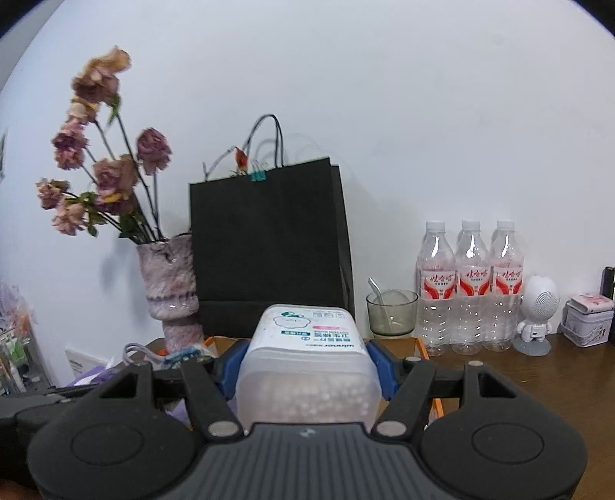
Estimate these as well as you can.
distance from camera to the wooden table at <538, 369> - 333 mm.
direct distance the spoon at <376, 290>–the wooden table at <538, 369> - 327 mm.
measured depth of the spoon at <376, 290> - 498 mm.
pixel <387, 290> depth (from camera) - 497 mm.
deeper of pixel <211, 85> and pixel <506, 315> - Pixel <211, 85>.
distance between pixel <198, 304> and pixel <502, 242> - 523 mm.
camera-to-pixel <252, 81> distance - 455 mm.
